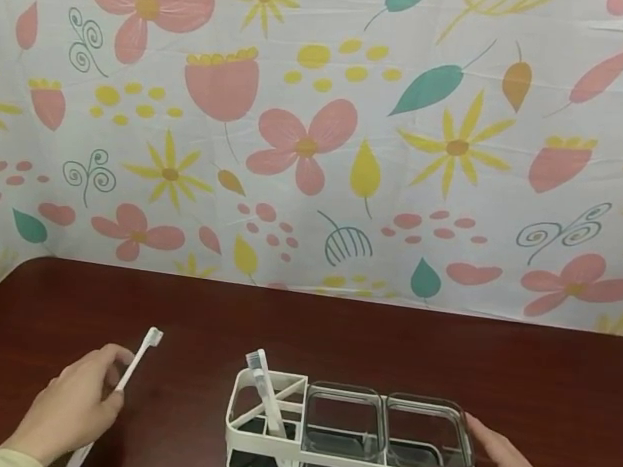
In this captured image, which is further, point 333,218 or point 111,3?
point 333,218

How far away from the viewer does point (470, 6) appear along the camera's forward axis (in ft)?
1.513

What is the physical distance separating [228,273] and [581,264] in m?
0.496

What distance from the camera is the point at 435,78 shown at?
0.511m

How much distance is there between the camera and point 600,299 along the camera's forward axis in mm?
724

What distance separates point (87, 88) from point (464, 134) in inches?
18.20

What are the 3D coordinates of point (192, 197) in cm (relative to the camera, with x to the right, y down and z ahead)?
(-17.0, -5.8, 66.0)

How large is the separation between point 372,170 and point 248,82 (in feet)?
0.644

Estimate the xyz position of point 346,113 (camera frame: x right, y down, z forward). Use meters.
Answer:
(0.040, -0.156, 0.561)

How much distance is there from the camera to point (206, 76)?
527 mm

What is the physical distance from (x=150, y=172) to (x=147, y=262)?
21.1 cm

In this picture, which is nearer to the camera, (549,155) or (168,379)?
(549,155)

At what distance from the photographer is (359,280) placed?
0.750 meters

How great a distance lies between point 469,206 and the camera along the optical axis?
0.615 metres

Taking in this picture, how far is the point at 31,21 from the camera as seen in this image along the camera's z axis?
532 mm

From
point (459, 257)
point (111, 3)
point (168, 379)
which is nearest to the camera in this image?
point (111, 3)

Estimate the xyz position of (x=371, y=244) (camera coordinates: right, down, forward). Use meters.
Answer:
(0.083, 0.018, 0.692)

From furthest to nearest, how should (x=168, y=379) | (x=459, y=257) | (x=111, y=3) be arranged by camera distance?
(x=459, y=257), (x=168, y=379), (x=111, y=3)

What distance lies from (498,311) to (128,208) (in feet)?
1.909

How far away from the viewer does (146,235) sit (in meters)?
0.731

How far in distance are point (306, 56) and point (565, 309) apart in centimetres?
54.8

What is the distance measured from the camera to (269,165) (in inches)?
24.05
